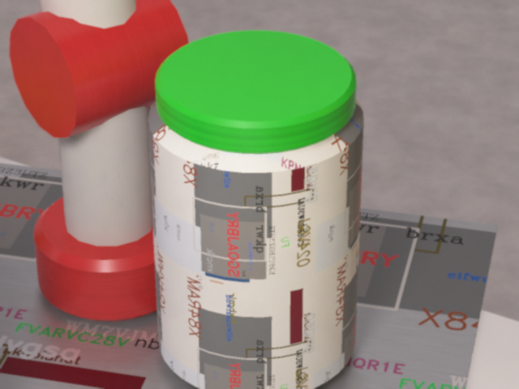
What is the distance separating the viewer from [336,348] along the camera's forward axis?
699mm

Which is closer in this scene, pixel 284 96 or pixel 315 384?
pixel 284 96

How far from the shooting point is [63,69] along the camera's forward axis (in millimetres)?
677

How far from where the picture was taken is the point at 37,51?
2.268 feet

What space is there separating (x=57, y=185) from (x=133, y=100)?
16.3cm

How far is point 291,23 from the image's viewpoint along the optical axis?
2723mm

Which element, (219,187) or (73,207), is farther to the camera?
(73,207)

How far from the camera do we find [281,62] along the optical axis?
2.185ft

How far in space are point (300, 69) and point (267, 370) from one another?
5.11 inches

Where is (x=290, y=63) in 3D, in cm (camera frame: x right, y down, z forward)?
(1.3, -5.4, 66.5)

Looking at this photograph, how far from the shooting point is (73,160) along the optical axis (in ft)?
2.365

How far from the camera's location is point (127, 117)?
70.9 cm

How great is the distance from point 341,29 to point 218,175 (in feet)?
6.866

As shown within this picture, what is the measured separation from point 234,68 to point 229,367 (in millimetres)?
128

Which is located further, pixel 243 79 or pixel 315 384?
pixel 315 384

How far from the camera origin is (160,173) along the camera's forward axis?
0.658m

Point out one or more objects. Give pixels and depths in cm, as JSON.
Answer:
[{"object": "jar", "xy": [256, 210], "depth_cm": 64.1}]

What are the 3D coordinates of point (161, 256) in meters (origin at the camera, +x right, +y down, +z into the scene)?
(-0.042, 0.026, 0.684)
